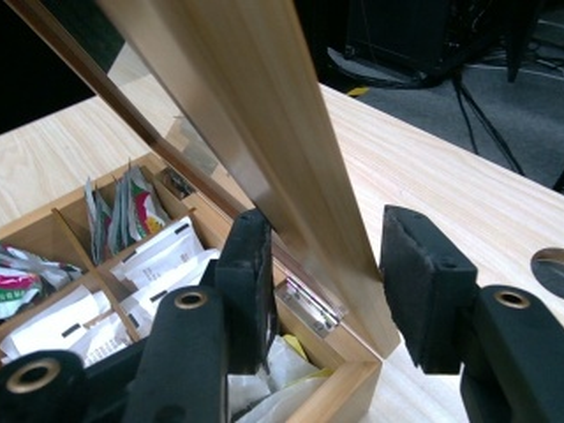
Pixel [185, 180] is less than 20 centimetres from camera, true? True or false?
false
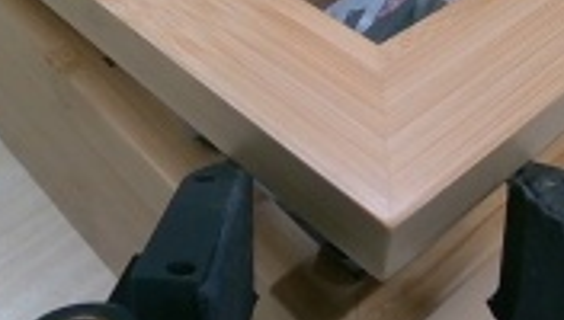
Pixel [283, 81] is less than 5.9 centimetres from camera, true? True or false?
false
